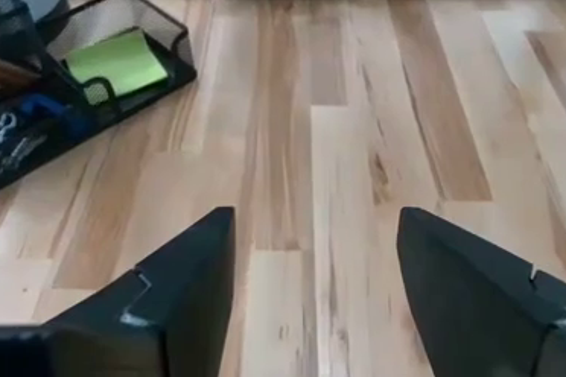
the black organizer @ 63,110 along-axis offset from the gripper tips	28.5 cm
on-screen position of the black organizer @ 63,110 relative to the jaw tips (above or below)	above
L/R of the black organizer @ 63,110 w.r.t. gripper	left
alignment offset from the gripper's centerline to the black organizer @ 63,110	18.7 cm to the left; 5.2 cm down
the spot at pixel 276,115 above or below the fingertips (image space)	above
